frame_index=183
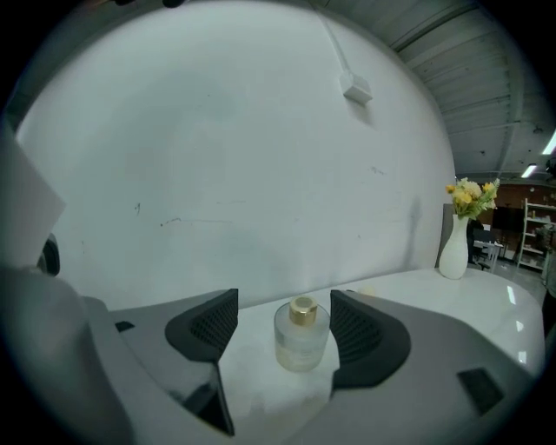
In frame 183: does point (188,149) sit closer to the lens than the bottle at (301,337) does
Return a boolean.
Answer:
False
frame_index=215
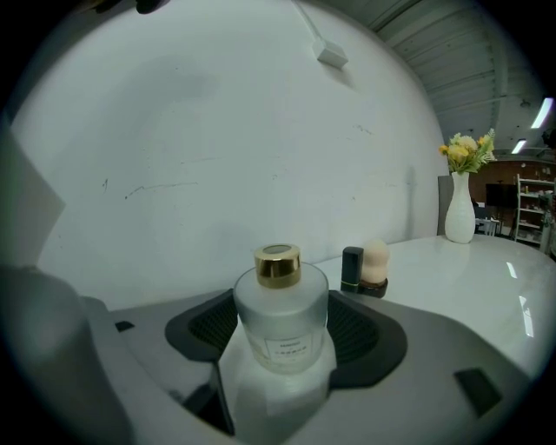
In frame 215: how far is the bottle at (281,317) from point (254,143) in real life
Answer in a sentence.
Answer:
distance from point (254,143) to the bottle at (281,317) is roughly 240 mm
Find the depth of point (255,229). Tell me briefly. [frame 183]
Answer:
The photo places point (255,229) at a depth of 250 mm.
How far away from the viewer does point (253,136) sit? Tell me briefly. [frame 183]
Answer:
The range from the camera to point (253,136) is 228 mm.
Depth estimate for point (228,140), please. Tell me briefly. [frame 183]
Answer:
The photo places point (228,140) at a depth of 217 mm.
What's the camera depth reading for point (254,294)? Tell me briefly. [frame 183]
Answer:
Along the camera's viewing axis, point (254,294) is 262 mm out.
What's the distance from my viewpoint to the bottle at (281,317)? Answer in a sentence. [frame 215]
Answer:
The bottle at (281,317) lies at roughly 59 mm from the camera.
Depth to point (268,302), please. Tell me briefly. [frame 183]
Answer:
The range from the camera to point (268,302) is 272 mm.
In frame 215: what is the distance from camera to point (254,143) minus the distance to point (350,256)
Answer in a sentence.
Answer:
Point (254,143) sits deeper in the scene than point (350,256), by 76 mm.
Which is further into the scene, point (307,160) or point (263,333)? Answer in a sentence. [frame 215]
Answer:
Out of point (307,160) and point (263,333), the one further from the camera is point (307,160).
